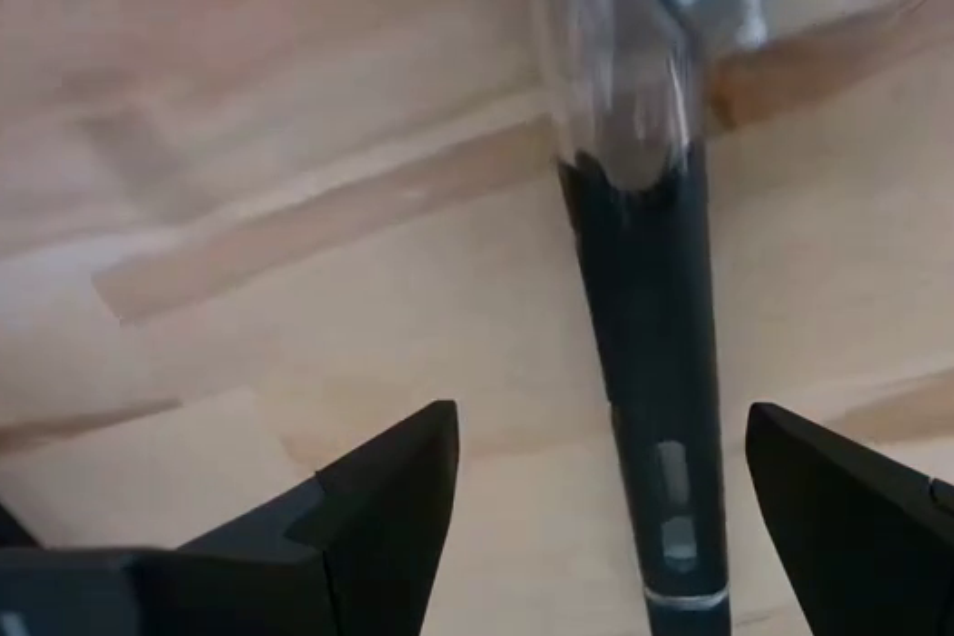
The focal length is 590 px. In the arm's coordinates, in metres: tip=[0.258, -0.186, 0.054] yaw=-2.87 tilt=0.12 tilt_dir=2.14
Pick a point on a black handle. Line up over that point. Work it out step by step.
Black handle: pixel (655, 363)
Going straight down, the gripper lands at: (600, 367)
Gap right in the image ≈ 0.011 m
Gap up in the image ≈ 0.003 m
Image right, in the arm's axes = (cos(yaw), sin(yaw)) = (cos(-2.87), sin(-2.87)) = (-0.963, -0.268)
Image up, in the arm's axes = (-sin(yaw), cos(yaw)) = (0.268, -0.963)
Move = gap right × image right + gap up × image up = 0.011 × (-0.963, -0.268) + 0.003 × (0.268, -0.963) = (-0.010, -0.006) m
Target = tip + move = (0.258, -0.186) + (-0.010, -0.006) = (0.248, -0.192) m
Distance to move = √((-0.010)² + (-0.006)²) = 0.012 m
Lined up before moving (within 0.02 m)? 0.012 < 0.02, so yes
